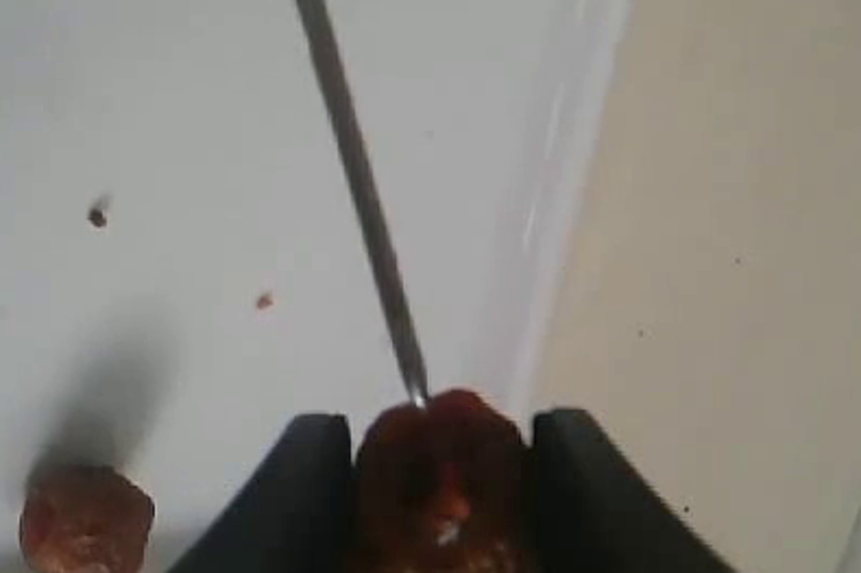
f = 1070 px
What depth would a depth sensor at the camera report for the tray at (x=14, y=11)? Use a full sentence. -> Seen from the camera, the tray at (x=14, y=11) lies at a depth of 18.9 centimetres.
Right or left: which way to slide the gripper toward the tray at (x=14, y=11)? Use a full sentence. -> Compared with the jaws, the tray at (x=14, y=11) is off to the left.
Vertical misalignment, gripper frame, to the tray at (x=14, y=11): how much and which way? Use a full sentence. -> The gripper's vertical error to the tray at (x=14, y=11), expressed in its own frame, is 3.7 centimetres up.
